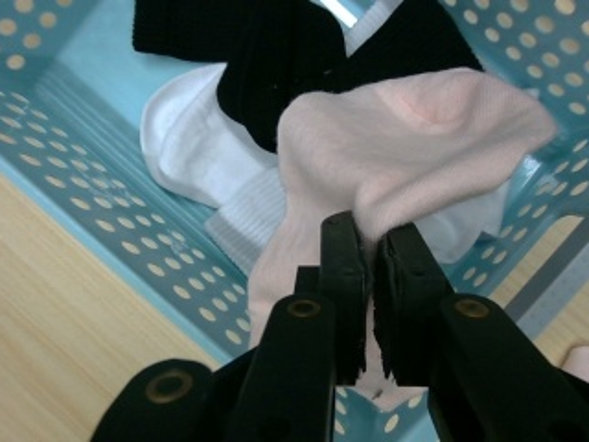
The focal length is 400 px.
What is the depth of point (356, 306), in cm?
7.9
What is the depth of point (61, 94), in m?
0.244
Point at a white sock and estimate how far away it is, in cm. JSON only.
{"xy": [203, 153], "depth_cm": 23.4}
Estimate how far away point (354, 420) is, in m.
0.185
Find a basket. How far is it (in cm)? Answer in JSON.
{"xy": [41, 102], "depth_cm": 23.9}
